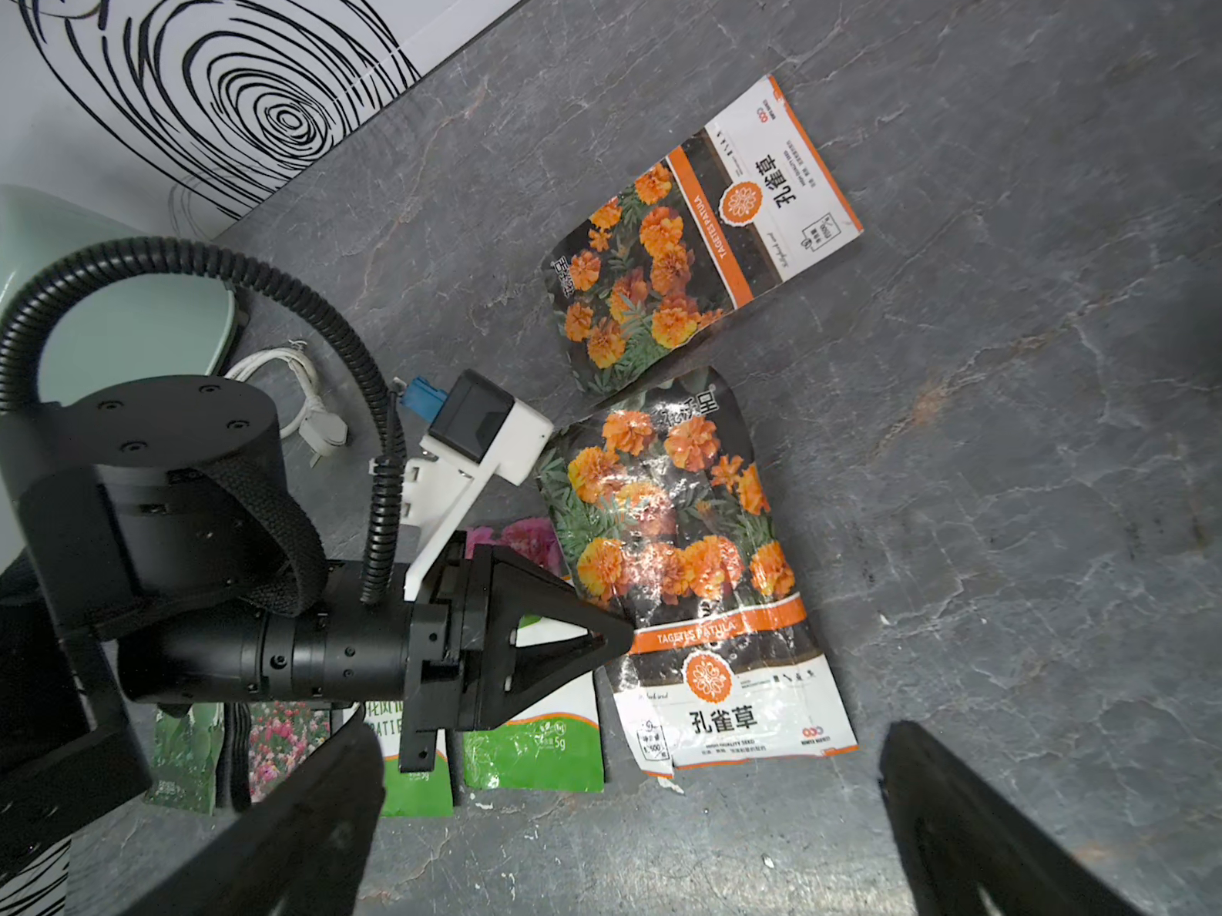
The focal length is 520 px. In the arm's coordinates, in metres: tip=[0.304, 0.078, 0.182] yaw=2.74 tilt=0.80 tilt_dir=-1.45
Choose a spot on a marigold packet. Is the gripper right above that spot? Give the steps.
Marigold packet: at (735, 214)
Where the gripper would land: (801, 641)
Error right in the picture ≈ -0.023 m
Error up in the picture ≈ 0.212 m
Picture right, in the arm's axes = (cos(yaw), sin(yaw)) = (cos(2.74), sin(2.74)) = (-0.920, 0.391)
Picture up, in the arm's axes = (-sin(yaw), cos(yaw)) = (-0.391, -0.920)
Move = error right · picture right + error up · picture up = -0.023 · (-0.920, 0.391) + 0.212 · (-0.391, -0.920) = (-0.062, -0.204) m
Target = tip + move = (0.304, 0.078) + (-0.062, -0.204) = (0.242, -0.126) m
Distance to move = √((-0.062)² + (-0.204)²) = 0.213 m
Lined up (within 0.02 m)? 0.213 ≥ 0.02, so no
